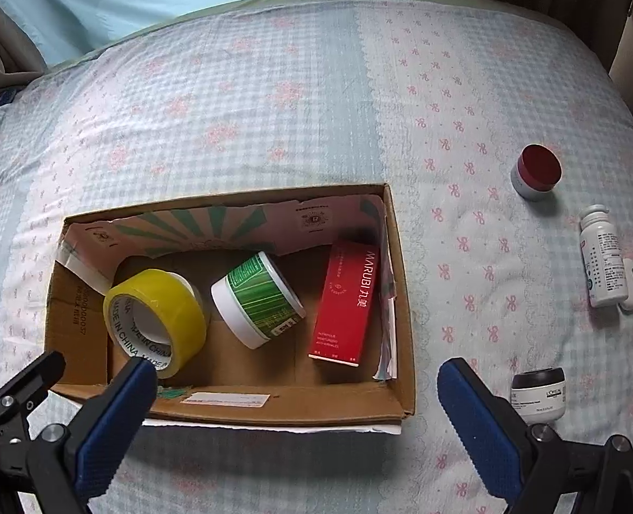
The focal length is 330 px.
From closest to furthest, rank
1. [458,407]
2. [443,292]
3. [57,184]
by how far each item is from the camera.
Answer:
[458,407]
[443,292]
[57,184]

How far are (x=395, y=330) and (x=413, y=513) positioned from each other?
19.0 centimetres

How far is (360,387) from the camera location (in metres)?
0.257

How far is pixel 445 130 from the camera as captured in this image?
361 millimetres

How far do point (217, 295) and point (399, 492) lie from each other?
0.803ft

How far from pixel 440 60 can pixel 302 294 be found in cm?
39.1

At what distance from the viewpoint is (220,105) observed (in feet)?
1.372

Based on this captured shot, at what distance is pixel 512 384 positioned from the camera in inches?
10.05

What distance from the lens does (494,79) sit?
382mm

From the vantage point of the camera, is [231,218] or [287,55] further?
[287,55]

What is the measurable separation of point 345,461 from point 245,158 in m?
0.344

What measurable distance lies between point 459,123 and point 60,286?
0.485 m

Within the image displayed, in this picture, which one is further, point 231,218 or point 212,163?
point 212,163

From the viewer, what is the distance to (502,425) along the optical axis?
0.233 ft

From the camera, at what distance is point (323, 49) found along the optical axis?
0.436m

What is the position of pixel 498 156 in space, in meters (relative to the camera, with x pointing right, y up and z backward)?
(0.221, 0.122, -0.344)

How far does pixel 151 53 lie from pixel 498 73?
0.616 metres

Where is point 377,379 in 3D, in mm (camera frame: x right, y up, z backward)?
(53, -103, -266)

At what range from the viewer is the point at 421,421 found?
10.47 inches

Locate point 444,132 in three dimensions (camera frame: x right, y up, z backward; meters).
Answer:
(0.155, 0.149, -0.360)

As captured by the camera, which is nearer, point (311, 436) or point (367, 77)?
point (311, 436)

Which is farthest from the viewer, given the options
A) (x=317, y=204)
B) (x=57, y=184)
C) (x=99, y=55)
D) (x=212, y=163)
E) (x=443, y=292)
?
(x=99, y=55)

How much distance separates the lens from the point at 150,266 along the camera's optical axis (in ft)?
1.119
